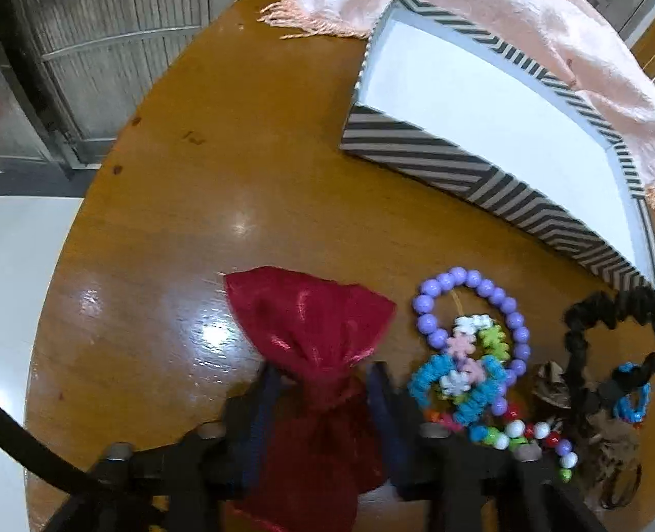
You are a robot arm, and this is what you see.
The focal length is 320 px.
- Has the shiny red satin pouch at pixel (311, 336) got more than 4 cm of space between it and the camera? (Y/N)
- Y
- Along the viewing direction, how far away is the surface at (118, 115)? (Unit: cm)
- 81.5 cm
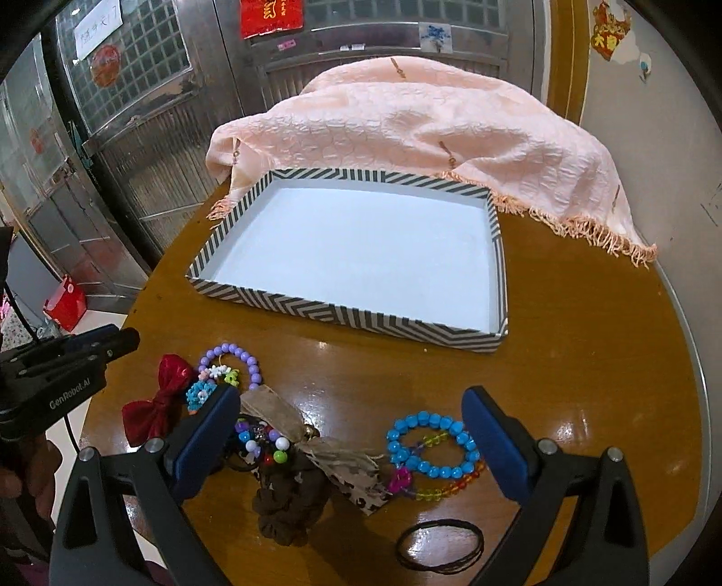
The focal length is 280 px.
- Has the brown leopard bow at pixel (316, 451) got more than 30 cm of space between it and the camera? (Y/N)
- N
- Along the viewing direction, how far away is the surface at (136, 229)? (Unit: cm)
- 103.2 cm
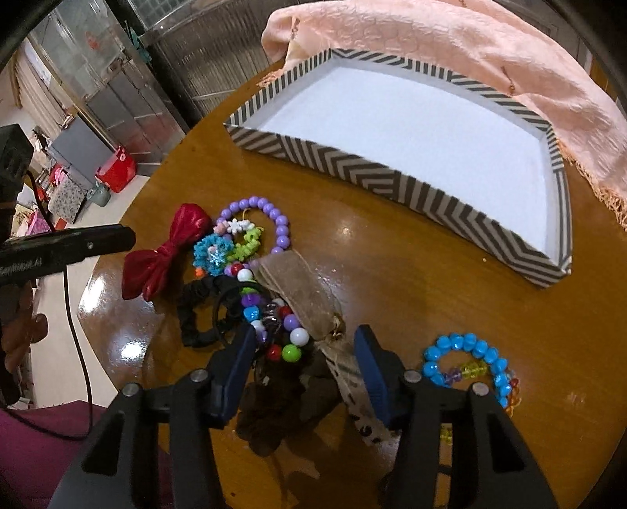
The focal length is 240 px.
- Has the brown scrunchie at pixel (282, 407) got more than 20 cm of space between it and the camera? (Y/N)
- N
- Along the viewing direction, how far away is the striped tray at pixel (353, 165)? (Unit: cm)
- 16.0 cm
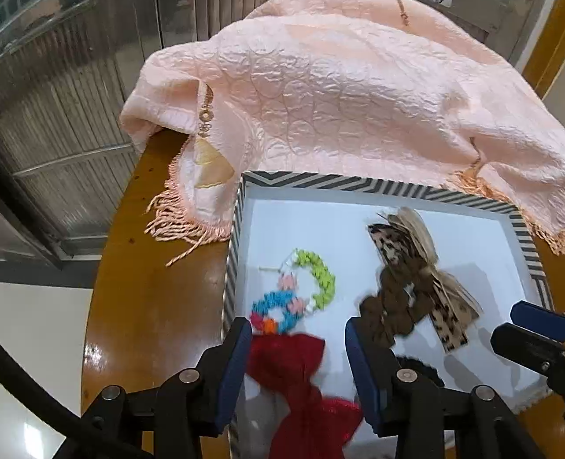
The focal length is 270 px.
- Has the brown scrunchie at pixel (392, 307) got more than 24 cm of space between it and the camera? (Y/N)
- N
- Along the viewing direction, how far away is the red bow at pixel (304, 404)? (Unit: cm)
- 14.4 cm
